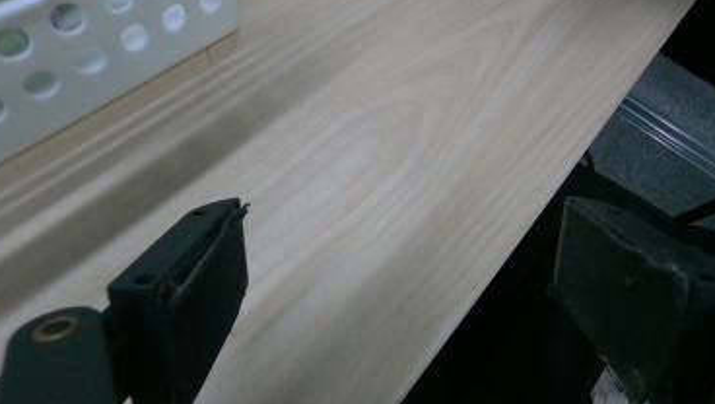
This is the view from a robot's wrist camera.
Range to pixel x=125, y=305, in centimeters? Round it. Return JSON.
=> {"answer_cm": 6}
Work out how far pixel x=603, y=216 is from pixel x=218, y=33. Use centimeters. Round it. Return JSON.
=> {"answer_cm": 15}
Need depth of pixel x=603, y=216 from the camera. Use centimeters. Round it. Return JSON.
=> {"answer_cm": 8}
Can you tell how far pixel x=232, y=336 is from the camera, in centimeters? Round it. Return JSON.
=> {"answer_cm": 12}
